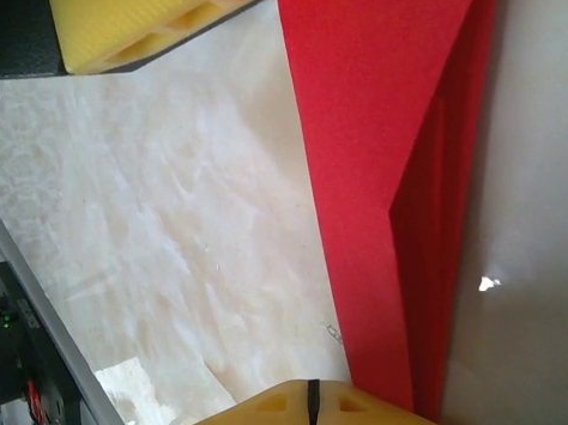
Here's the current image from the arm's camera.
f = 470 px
<question>distance from camera to the surface at (x=67, y=19)?
(A) 2 cm (B) 8 cm (C) 4 cm</question>
<answer>B</answer>
<question>Need to know the nearer one: the surface at (x=357, y=199) or the surface at (x=271, y=310).
(A) the surface at (x=271, y=310) (B) the surface at (x=357, y=199)</question>
<answer>B</answer>
<question>Find the depth of the surface at (x=122, y=59).
(A) 16 cm (B) 8 cm (C) 54 cm (D) 29 cm</question>
<answer>B</answer>
<question>I want to know how far the surface at (x=209, y=155) is from the camera.
(A) 12 cm (B) 6 cm</question>
<answer>A</answer>
<question>Which is farther away in this picture, the surface at (x=192, y=158) or the surface at (x=380, y=180)?
(A) the surface at (x=380, y=180) (B) the surface at (x=192, y=158)</question>
<answer>B</answer>
